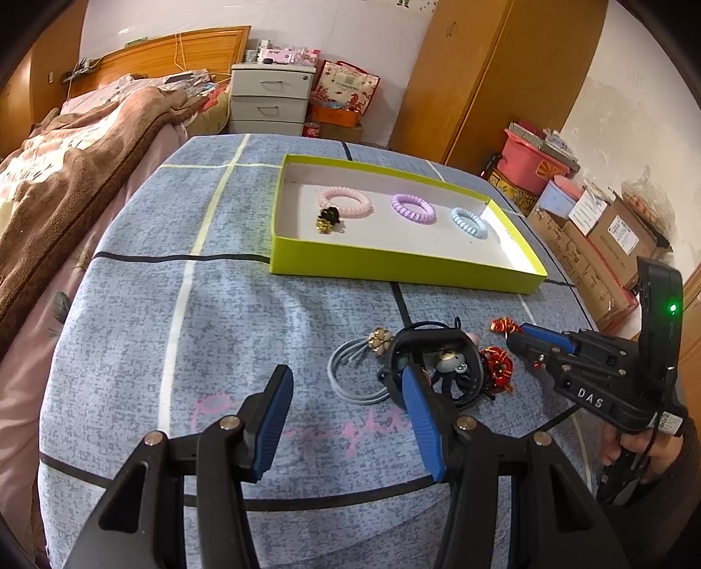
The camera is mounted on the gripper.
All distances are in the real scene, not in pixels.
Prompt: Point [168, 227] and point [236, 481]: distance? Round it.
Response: Roughly 8 in.

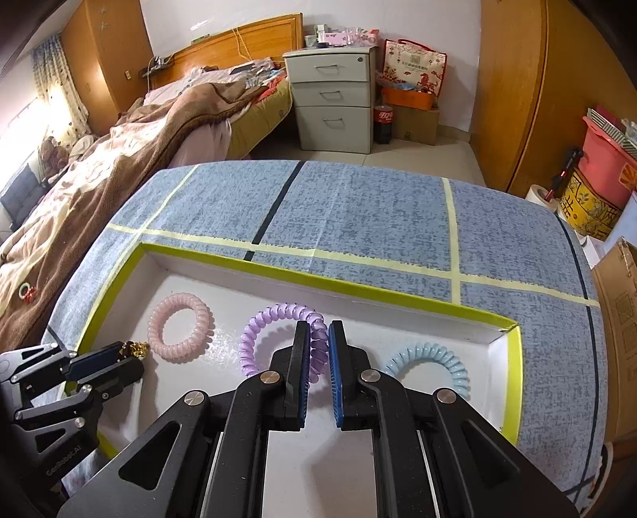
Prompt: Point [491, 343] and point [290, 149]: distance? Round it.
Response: Roughly 54 in.

